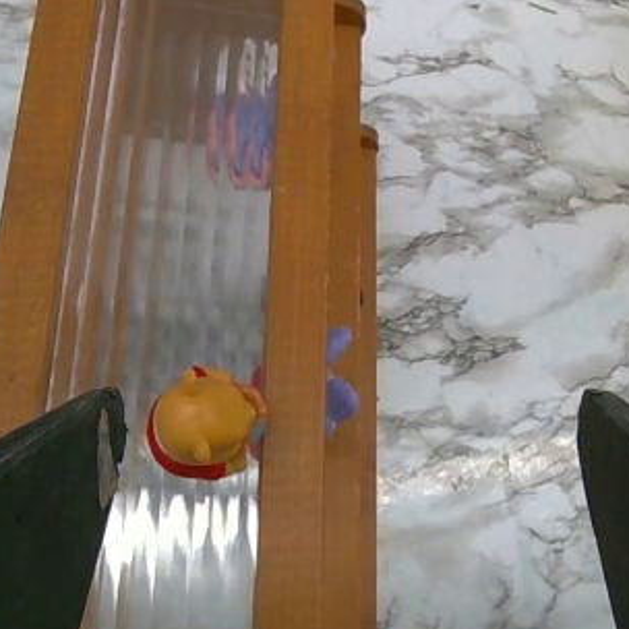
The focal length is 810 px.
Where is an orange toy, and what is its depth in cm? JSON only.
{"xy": [203, 421], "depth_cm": 20.4}
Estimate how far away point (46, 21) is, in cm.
27.9
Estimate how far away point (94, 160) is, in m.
0.271
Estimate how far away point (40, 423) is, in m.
0.124
